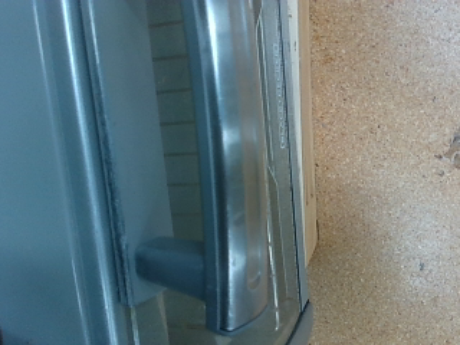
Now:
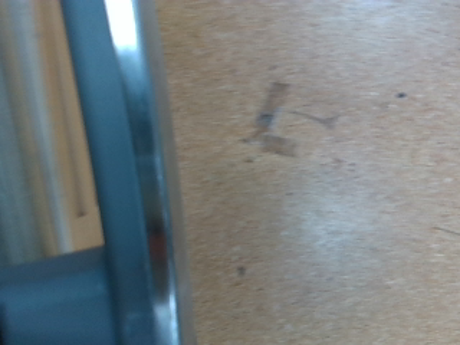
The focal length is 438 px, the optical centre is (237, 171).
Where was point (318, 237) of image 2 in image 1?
out of view
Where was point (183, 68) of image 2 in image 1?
[390, 94]
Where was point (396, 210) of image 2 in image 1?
out of view
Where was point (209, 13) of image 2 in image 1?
[419, 52]
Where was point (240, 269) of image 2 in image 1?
[419, 264]
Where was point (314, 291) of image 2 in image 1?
out of view
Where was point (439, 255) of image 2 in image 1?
out of view
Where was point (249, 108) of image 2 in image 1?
[445, 130]
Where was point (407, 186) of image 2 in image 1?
out of view
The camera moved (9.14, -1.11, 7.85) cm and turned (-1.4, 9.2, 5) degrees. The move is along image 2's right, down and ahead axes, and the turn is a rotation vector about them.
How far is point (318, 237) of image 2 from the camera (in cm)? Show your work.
Match in image 1: out of view, so can't triangulate
Depth by eye: about 28.9 cm
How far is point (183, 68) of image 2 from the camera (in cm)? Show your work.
Match in image 1: (390, 94)
Lens distortion: small
Corrected for the turn = (390, 94) rotated by (1.4, -9.2, -5) degrees = (308, 77)
Parallax in x = 308 - 183 = 125 px
Pixels from centre = 308 - 237 = 71 px
Depth = (focal length * move right - pixels from centre * move ahead) / parallax = (438 * 9.14 - 71 * 7.85) / 125 = (4003.32 - 557.35) / 125 = 3445.97 / 125 = 27.6 cm
